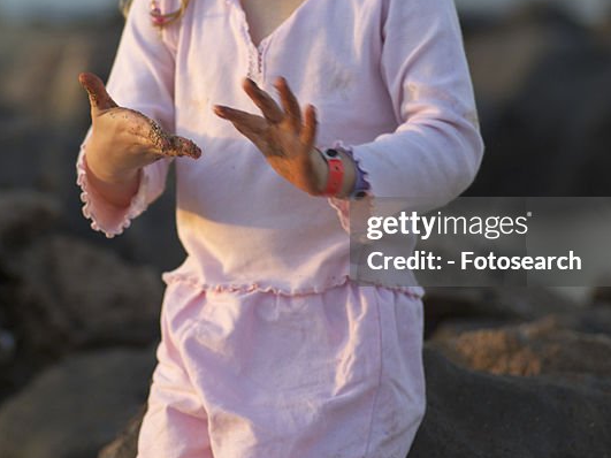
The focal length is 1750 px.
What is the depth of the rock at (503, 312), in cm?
378.5
